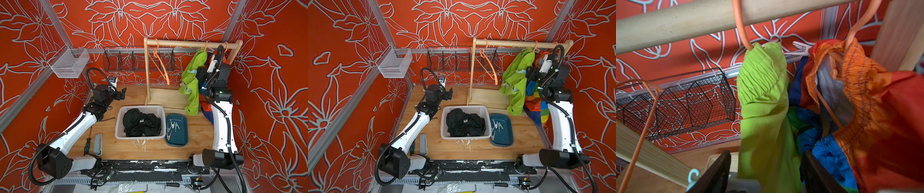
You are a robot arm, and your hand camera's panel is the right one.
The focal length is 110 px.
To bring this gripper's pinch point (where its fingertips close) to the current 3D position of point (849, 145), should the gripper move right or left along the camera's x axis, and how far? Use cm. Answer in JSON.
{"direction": "right", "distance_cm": 10.4}

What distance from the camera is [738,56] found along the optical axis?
400 mm

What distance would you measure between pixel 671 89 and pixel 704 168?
15.27 inches

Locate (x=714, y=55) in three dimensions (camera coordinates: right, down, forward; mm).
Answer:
(-188, -129, 389)

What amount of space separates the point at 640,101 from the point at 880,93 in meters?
0.726

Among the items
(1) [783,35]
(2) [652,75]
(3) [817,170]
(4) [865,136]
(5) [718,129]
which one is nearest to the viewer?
(3) [817,170]

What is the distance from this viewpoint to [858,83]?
120 millimetres

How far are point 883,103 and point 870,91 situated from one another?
1.5cm

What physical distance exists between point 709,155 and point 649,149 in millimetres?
365

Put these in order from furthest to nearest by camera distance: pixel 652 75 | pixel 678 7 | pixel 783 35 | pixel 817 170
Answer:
1. pixel 652 75
2. pixel 783 35
3. pixel 678 7
4. pixel 817 170

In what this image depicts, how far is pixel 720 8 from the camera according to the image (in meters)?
0.098

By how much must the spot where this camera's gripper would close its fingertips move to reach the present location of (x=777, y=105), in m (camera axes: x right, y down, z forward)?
(0.014, -0.037, 0.048)

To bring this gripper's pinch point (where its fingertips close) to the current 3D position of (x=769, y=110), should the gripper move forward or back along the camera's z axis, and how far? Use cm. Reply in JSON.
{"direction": "forward", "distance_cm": 3.6}

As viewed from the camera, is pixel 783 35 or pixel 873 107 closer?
pixel 873 107

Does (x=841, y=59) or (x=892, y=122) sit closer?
(x=892, y=122)

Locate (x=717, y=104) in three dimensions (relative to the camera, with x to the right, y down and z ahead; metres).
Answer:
(-0.242, 0.047, 0.524)

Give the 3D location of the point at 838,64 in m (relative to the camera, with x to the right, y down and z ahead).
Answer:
(0.103, -0.040, 0.154)

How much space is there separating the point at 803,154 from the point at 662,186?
0.801 m

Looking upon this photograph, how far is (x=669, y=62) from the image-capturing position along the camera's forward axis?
15.12 inches

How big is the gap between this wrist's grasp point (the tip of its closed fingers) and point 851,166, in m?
0.115

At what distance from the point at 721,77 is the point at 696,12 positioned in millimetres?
331

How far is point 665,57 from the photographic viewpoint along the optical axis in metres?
0.374

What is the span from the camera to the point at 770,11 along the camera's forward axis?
0.324 ft

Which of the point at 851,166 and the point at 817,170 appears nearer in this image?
the point at 817,170

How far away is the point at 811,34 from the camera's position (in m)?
0.385

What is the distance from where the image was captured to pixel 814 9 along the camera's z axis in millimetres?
104

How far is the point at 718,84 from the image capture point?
1.512 ft
